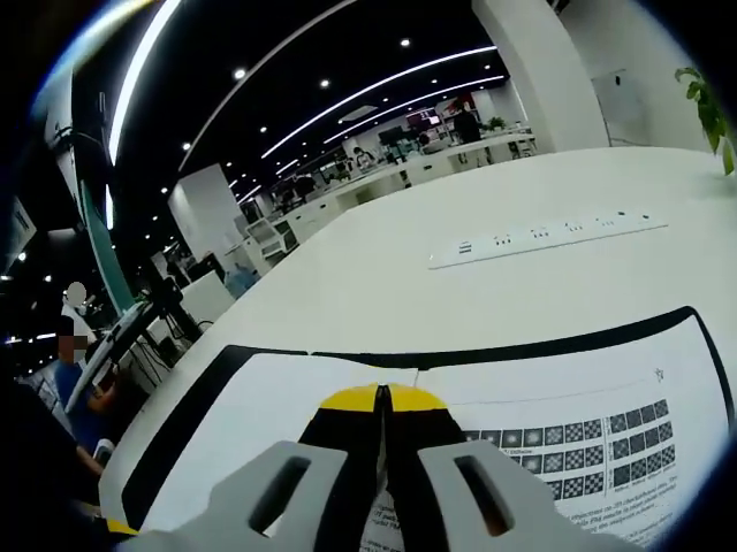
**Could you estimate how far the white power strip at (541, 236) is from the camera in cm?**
20.7

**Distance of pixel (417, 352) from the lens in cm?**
15.4

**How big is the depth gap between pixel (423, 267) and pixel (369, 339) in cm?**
6.9

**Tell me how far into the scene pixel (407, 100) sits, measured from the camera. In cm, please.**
484.8

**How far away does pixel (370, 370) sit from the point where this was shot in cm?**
15.0

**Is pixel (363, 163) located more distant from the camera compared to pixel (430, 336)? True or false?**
true

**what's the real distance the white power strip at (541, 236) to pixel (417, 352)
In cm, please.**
17.8

